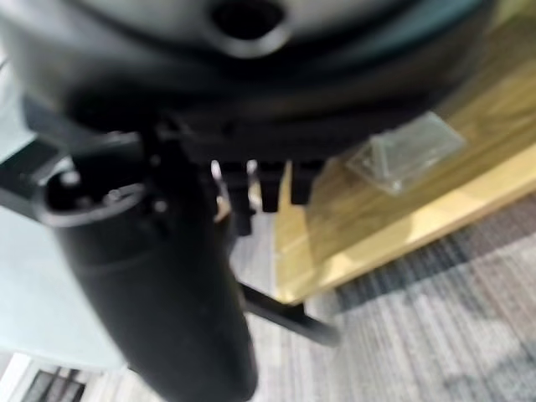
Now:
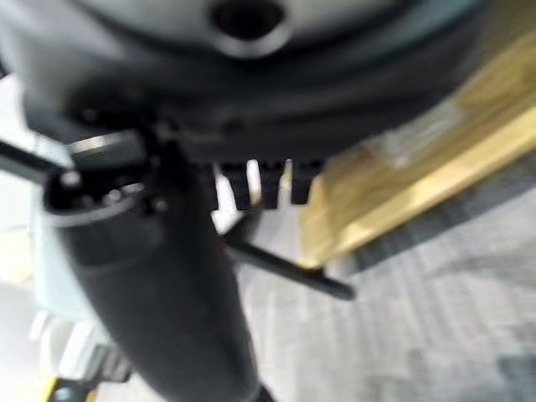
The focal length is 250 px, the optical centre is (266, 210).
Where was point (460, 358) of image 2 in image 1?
out of view
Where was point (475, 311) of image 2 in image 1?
[482, 370]
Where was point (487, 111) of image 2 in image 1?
[493, 138]
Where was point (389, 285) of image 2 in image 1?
[377, 329]
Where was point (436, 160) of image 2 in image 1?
[436, 188]
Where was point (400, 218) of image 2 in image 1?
[395, 251]
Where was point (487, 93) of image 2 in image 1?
[492, 119]
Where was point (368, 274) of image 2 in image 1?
[353, 315]
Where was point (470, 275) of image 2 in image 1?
[474, 324]
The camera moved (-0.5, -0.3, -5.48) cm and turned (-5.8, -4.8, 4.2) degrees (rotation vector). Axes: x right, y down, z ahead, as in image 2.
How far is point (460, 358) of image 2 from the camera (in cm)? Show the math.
In image 1: out of view, so can't triangulate
Estimated depth ≈ 27.6 cm
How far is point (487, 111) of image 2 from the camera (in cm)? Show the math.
In image 1: (493, 138)
Lens distortion: small
Without the rotation = (493, 138) rotated by (5.8, 4.8, -4.2) degrees = (537, 82)
Parallax in x = 537 − 487 = 50 px
Pixels from centre = 537 − 266 = 271 px
Depth = (focal length × move right − pixels from centre × move ahead) / parallax = (250 × (-0.5) − 271 × (-5.48)) / 50 = (-125 − (-1485.08)) / 50 = 1360.08 / 50 = 27.2 cm
